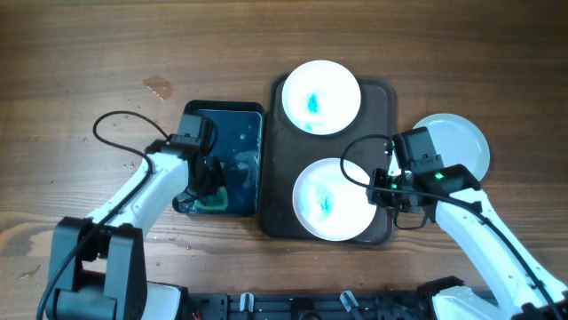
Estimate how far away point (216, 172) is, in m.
0.807
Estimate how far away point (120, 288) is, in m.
0.434
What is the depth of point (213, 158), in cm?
81.4
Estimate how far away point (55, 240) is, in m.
0.437
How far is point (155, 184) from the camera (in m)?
0.540
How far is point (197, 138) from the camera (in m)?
0.698
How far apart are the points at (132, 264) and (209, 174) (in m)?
0.353
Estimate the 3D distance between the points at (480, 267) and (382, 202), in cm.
25.3
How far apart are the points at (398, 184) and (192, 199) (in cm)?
39.5
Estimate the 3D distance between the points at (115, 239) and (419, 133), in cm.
46.2
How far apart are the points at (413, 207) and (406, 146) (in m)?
0.155
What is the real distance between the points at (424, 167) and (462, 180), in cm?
7.5
